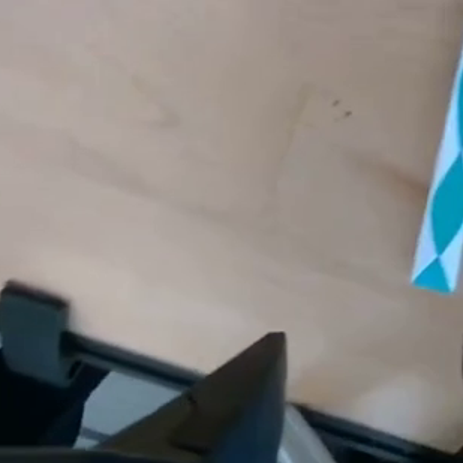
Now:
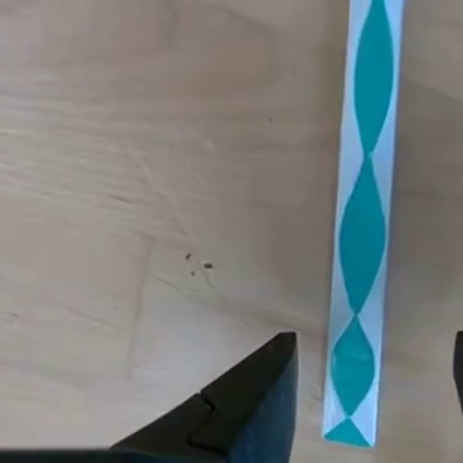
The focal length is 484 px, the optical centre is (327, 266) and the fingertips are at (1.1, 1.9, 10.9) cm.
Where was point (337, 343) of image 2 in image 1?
[441, 183]
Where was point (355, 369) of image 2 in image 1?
[452, 205]
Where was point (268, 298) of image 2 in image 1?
[387, 151]
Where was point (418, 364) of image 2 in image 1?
out of view
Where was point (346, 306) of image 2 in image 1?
[456, 143]
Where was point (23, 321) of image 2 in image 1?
[192, 157]
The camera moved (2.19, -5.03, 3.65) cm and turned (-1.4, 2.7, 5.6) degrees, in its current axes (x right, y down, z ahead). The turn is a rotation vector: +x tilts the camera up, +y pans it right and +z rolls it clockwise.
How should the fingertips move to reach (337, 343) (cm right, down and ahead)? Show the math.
In image 1: (441, 183)
Lens distortion: small
With the camera's turn undone = (441, 183) rotated by (1.4, -2.7, -5.6) degrees = (409, 162)
Parallax in y = 162 - 343 = -181 px
Pixels from centre = 162 - 266 = -104 px
Depth = (focal length · move down - pixels from centre · move ahead) / parallax = (484 · (-5.03) - (-104) · 3.65) / (-181) = (-2434.52 - (-379.6)) / (-181) = -2054.92 / (-181) = 11.4 cm
Right of the camera = (x - centre x) · depth / focal length = (337 - 327) · 11.4 / 484 = 0.2 cm
Down from the camera = (y - centre y) · depth / focal length = (343 - 266) · 11.4 / 484 = 1.8 cm
From the fingertips = (right, down, depth) - fingertips = (0.2, 1.8, 11.4) - (1.1, 1.9, 10.9) = (-0.9, -0.1, 0.5) cm
Between the fingers? yes
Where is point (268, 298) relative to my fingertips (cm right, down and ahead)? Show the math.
In image 1: (387, 151)
Lens distortion: small
With the camera's turn undone = (387, 151) rotated by (1.4, -2.7, -5.6) degrees = (352, 135)
Parallax in y = 135 - 298 = -163 px
Pixels from centre = 135 - 266 = -131 px
Depth = (focal length · move down - pixels from centre · move ahead) / parallax = (484 · (-5.03) - (-131) · 3.65) / (-163) = (-2434.52 - (-478.15)) / (-163) = -1956.37 / (-163) = 12.0 cm
Right of the camera = (x - centre x) · depth / focal length = (268 - 327) · 12.0 / 484 = -1.5 cm
Down from the camera = (y - centre y) · depth / focal length = (298 - 266) · 12.0 / 484 = 0.8 cm
From the fingertips = (right, down, depth) - fingertips = (-1.5, 0.8, 12.0) - (1.1, 1.9, 10.9) = (-2.6, -1.1, 1.1) cm
Between the fingers? maybe
